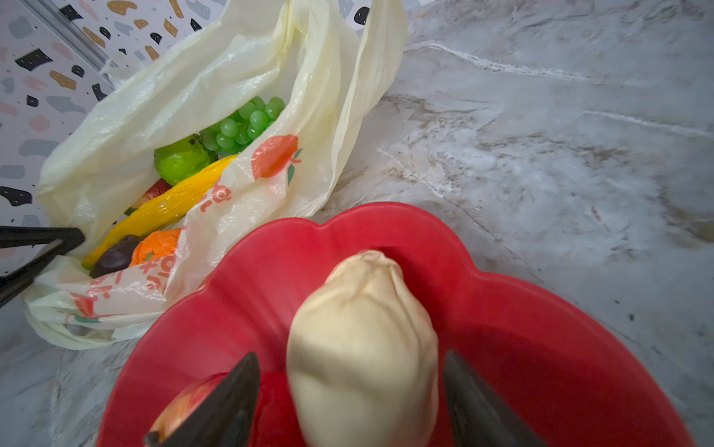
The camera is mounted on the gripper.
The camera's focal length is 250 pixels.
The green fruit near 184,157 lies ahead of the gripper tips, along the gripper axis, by 0.233 m.
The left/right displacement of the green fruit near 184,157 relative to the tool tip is 0.201 m left.
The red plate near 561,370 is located 0.075 m from the end effector's fingertips.
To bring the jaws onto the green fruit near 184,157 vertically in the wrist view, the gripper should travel 0.020 m up.
